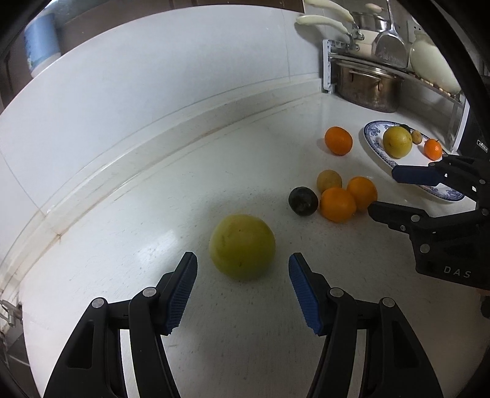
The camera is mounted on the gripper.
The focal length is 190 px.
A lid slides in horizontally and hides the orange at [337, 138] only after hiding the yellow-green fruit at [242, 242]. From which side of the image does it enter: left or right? left
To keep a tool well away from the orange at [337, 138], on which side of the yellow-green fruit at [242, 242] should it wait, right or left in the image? left
